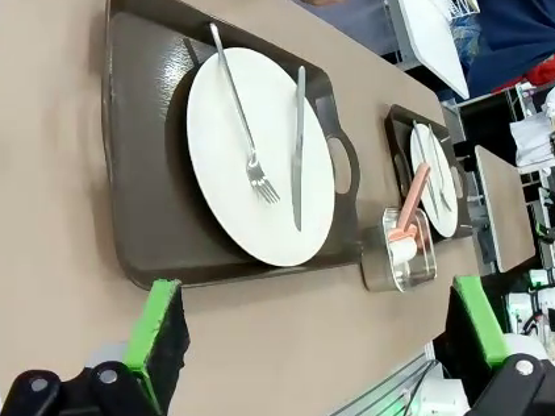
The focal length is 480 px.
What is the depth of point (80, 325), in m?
0.316
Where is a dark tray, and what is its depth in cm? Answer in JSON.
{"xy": [170, 236], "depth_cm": 41.3}
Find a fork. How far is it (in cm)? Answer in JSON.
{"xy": [261, 183], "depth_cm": 52.0}
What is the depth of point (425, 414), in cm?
100.4
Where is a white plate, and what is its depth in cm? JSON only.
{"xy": [445, 221], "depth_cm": 102.6}
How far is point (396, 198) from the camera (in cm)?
86.2
